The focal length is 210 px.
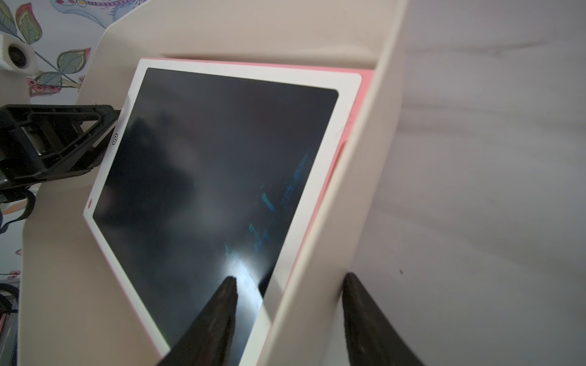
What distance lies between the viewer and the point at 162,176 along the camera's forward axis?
6.51 inches

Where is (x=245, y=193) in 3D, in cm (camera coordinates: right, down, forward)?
(-2.4, 1.0, 12.0)

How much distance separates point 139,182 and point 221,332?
0.528ft

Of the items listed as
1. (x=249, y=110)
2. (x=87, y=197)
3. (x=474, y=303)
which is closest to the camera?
(x=474, y=303)

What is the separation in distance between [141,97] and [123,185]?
82 mm

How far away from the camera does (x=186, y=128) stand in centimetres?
15.8

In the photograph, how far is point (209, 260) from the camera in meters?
0.130

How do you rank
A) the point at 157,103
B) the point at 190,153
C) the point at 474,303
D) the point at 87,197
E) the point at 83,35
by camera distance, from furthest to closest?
the point at 83,35 → the point at 87,197 → the point at 157,103 → the point at 190,153 → the point at 474,303

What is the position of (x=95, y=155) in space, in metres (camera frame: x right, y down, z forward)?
(-0.200, -0.020, 0.214)

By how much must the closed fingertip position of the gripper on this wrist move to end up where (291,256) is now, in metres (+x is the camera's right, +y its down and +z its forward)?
(0.002, -0.014, 0.005)

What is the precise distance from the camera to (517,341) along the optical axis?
7.5 cm

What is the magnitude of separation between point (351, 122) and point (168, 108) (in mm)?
158

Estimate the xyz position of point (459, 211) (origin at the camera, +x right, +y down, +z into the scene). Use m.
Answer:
(0.079, 0.015, 0.093)

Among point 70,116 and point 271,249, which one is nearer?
point 271,249

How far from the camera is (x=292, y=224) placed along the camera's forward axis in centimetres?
10.3

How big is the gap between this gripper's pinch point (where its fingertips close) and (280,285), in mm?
6

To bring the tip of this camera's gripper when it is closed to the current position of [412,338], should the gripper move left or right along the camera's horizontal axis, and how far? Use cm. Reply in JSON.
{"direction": "right", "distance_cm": 5.5}

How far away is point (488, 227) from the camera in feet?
0.283

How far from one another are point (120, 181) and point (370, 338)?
23.9 cm

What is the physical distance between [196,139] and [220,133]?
2.5cm

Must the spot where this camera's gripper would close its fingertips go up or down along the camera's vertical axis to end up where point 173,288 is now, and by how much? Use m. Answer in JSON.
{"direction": "down", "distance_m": 0.023}

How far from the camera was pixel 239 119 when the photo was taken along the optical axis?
0.131 meters

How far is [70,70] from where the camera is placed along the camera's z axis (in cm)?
34.7

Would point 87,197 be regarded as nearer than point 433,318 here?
No

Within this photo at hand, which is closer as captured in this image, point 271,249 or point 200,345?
point 200,345

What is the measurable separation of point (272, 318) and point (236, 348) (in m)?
0.030

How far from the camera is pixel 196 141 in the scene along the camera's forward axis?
0.149m
